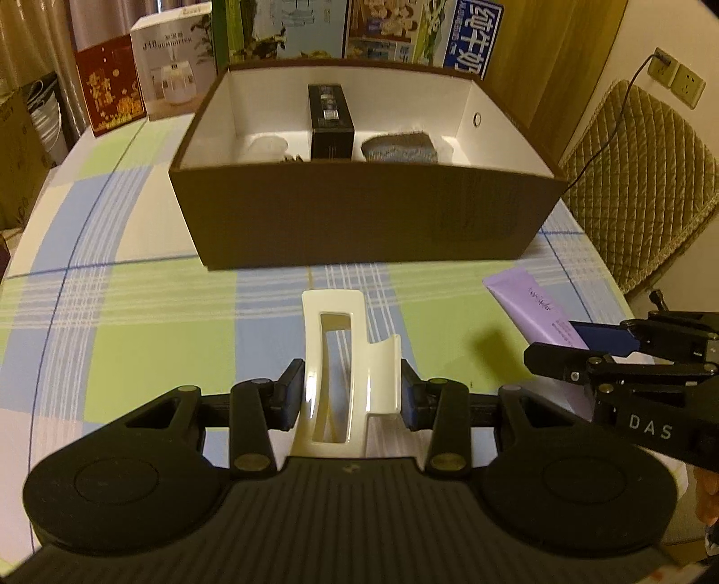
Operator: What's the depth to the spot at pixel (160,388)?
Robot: Approximately 23.5 centimeters
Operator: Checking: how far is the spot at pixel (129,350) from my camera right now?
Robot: Approximately 24.9 centimeters
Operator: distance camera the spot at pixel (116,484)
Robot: Approximately 4.3 centimeters
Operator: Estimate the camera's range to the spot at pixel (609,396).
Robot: Approximately 9.7 centimeters
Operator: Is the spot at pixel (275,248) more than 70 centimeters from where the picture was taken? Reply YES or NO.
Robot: NO
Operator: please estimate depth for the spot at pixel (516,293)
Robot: Approximately 18.6 centimeters
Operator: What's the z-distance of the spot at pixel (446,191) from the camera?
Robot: Approximately 25.4 centimeters
